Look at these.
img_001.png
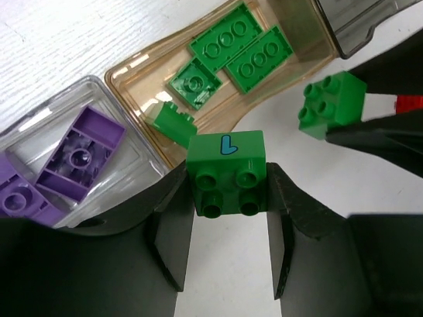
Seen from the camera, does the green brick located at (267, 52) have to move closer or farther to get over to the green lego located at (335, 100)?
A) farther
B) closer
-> B
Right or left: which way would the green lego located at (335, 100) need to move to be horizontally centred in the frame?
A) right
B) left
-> B
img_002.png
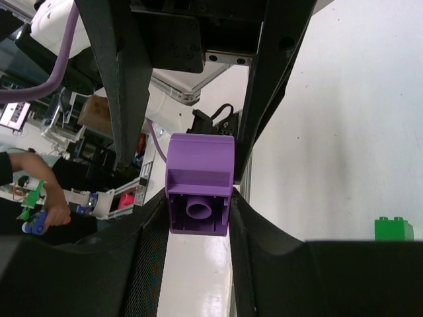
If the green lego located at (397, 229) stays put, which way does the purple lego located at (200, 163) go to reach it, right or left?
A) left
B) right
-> B
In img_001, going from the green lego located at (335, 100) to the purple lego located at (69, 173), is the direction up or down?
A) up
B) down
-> B
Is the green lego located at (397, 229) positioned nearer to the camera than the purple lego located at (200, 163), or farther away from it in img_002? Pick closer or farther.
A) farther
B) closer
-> A
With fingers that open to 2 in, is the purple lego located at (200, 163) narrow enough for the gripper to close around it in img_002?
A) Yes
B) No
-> A
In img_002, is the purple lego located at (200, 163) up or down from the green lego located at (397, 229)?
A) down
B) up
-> B
